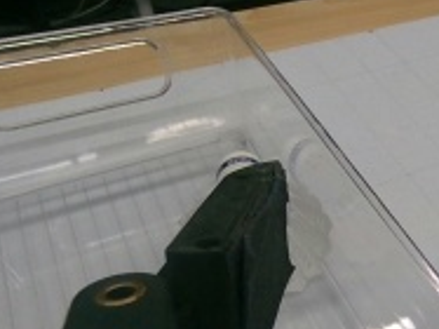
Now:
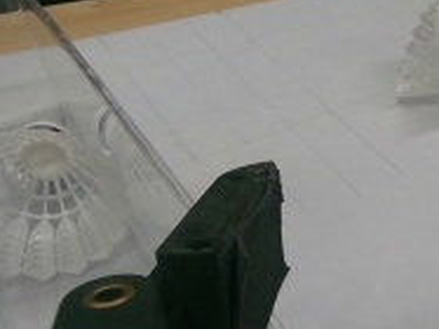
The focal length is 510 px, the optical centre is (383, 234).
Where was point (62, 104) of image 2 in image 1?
[242, 125]
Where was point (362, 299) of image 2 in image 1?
out of view
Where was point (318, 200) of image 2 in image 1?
out of view
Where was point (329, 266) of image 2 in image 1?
out of view
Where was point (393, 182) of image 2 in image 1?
out of view
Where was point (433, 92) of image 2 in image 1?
out of view
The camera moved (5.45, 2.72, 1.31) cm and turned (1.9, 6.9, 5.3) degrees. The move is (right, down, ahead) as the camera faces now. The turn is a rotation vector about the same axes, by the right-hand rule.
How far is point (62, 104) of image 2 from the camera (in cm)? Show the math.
Same point in image 1: (242, 125)
Lens distortion: small
Without the rotation = (242, 125) rotated by (-1.9, -6.9, -5.3) degrees = (165, 155)
Parallax in x = 165 − 62 = 103 px
Pixels from centre = 165 − 383 = -218 px
Depth = (focal length × move right − pixels from centre × move ahead) ÷ parallax = (510 × 5.45 − (-218) × 1.31) ÷ 103 = (2779.5 − (-285.58)) ÷ 103 = 3065.08 ÷ 103 = 29.8 cm
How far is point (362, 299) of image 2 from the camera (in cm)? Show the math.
Same point in image 1: out of view, so can't triangulate
Depth by eye ≈ 22.6 cm
